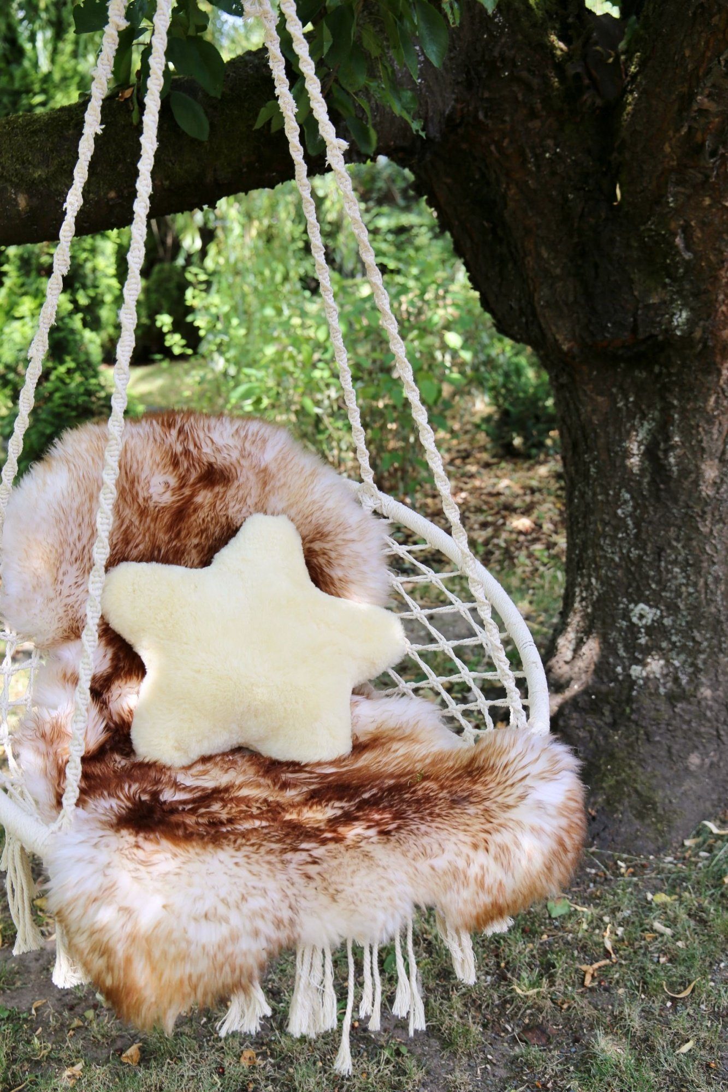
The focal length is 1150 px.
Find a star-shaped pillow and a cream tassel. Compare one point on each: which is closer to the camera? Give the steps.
Star-shaped pillow: pixel (246, 651), depth ≈ 163.8 cm
Cream tassel: pixel (347, 1021), depth ≈ 144.3 cm
Compare the depths: 144.3 < 163.8
Answer: cream tassel
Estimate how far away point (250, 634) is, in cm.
165.0
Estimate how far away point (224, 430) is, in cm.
175.0
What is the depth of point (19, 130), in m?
1.715
